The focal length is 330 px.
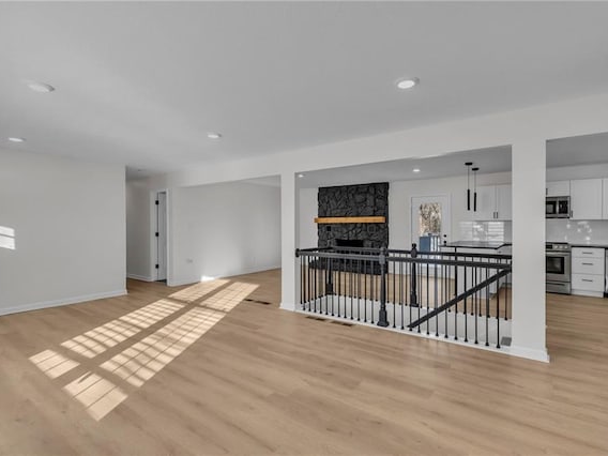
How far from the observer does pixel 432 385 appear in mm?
2560

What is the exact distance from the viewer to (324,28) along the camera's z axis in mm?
1859

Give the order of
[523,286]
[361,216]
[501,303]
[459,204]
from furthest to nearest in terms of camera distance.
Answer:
[361,216], [459,204], [501,303], [523,286]

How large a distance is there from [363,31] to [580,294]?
635 cm

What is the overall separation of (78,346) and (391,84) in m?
4.09

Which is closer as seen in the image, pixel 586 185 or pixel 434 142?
pixel 434 142

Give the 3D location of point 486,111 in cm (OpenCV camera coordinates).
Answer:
(180, -114, 313)

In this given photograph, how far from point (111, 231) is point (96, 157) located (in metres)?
1.36

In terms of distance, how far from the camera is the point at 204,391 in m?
2.57

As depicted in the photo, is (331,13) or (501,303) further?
(501,303)

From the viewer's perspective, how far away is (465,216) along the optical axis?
7147 mm

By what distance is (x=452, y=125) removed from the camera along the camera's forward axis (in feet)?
11.4

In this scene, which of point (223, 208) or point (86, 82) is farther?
point (223, 208)

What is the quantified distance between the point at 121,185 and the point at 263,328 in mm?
4117

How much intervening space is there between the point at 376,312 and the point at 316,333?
68.8 inches

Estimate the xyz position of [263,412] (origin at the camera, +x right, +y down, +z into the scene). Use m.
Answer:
(-0.27, 1.28, 2.27)

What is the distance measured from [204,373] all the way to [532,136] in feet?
12.2

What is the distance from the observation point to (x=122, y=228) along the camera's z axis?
20.5ft

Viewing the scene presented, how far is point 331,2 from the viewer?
1.64 m

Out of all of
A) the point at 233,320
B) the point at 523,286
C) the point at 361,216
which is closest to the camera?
the point at 523,286

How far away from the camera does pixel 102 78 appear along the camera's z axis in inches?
99.2

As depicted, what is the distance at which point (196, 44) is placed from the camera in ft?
6.68

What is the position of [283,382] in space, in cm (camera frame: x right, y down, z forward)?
(-17, 127, 268)
